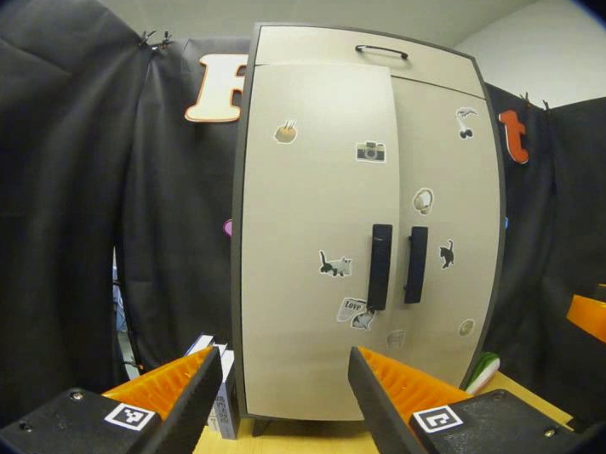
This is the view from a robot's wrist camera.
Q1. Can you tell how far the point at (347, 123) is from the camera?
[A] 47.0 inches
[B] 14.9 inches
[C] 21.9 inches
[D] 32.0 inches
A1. [B]

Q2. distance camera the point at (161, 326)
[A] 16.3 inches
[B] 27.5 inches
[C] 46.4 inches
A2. [B]

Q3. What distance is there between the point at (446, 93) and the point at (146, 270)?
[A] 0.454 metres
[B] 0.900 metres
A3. [B]

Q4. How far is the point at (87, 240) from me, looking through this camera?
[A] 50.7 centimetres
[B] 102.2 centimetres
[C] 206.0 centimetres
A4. [A]

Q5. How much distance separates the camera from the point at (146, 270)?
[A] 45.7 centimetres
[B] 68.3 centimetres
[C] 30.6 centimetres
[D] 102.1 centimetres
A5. [B]

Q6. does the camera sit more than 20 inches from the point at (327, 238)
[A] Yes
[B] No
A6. [B]

